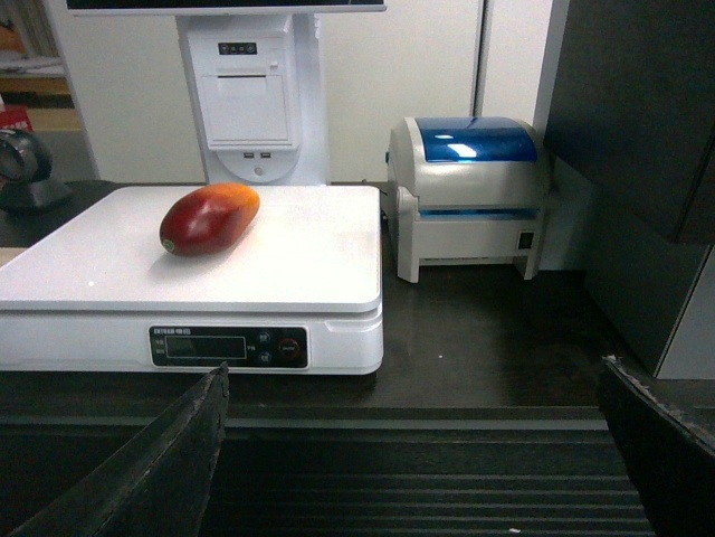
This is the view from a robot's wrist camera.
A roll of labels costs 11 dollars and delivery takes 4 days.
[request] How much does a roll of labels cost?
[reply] 11 dollars
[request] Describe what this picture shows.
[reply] A reddish-orange, oval fruit-like object rests on a white countertop scale, with a blue-lidded printer to its right and dark gripper fingers at the lower edges.
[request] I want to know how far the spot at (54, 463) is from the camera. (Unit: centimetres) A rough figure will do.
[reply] 41cm
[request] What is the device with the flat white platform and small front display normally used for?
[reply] Weighing items
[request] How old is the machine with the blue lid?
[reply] I can't tell its age from the photo.
